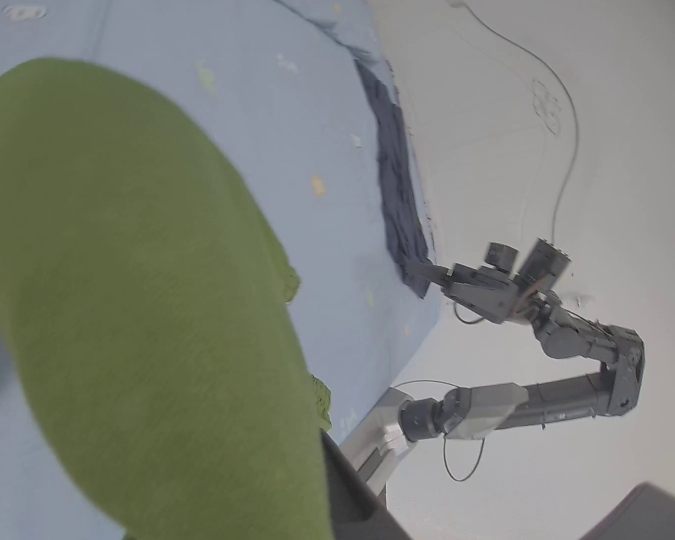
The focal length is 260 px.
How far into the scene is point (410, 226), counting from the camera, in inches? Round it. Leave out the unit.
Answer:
30
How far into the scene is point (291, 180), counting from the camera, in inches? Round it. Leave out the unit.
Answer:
14
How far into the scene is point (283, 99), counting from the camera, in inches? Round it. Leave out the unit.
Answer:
15
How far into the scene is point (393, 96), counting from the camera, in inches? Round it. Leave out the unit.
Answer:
36
